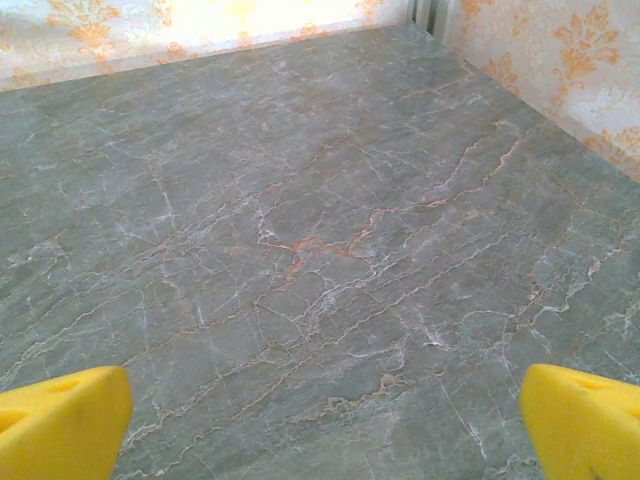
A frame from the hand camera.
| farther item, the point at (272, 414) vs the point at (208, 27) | The point at (208, 27) |
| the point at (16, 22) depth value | 13.4 in |
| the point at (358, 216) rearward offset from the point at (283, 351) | 2.2 in |
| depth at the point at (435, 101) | 12.2 in |
